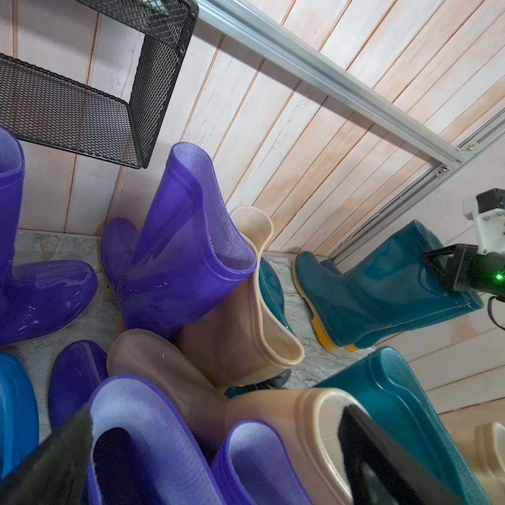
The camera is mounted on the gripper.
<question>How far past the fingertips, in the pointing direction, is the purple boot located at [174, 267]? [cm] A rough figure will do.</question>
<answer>19 centimetres</answer>
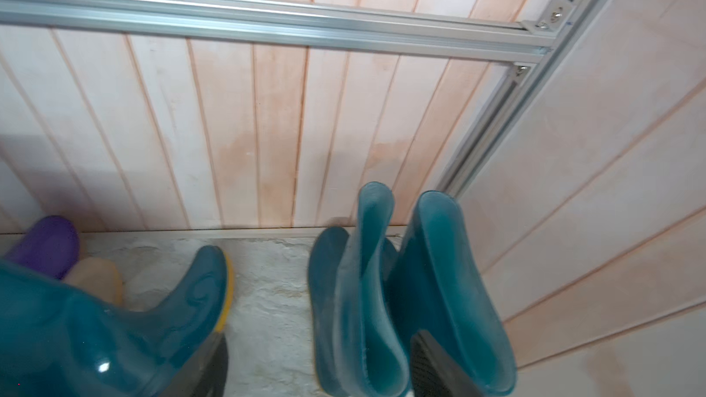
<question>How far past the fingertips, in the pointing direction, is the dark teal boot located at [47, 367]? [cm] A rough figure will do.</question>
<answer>10 centimetres</answer>
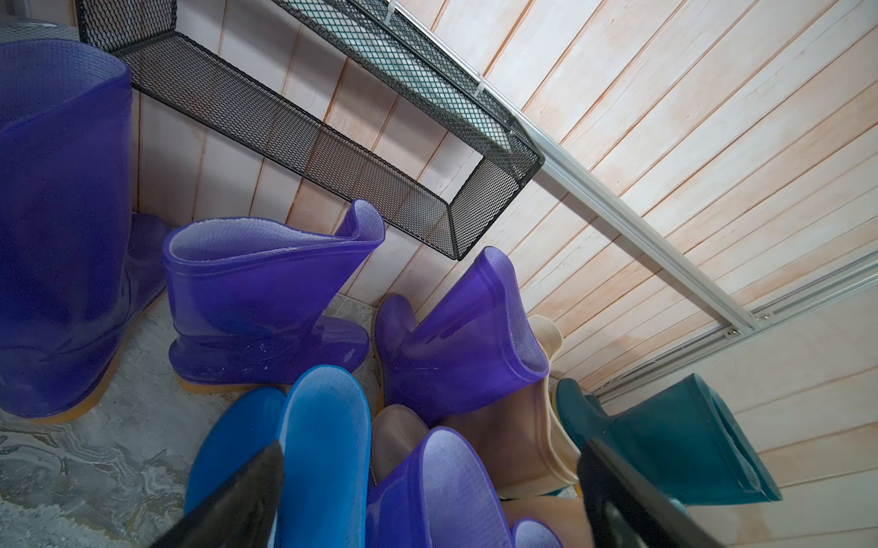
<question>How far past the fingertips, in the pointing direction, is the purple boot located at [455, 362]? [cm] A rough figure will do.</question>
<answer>20 centimetres</answer>
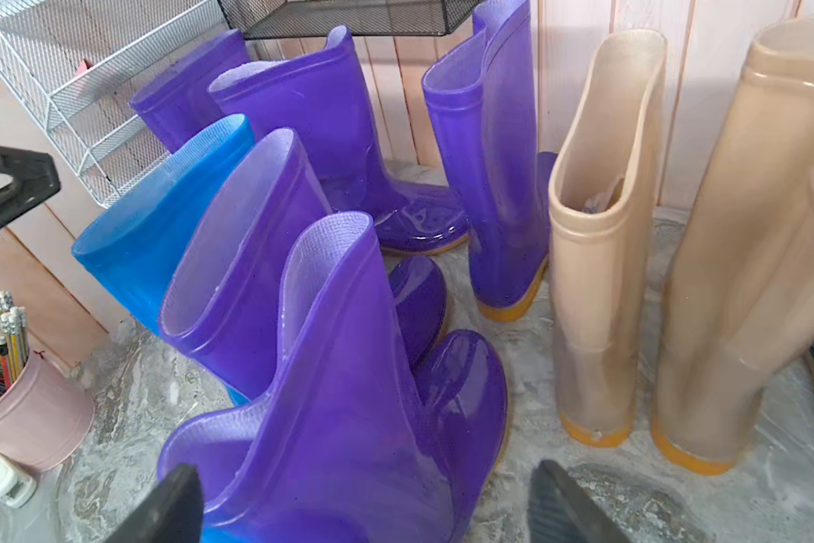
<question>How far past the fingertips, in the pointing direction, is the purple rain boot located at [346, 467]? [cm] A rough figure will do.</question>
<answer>8 centimetres</answer>
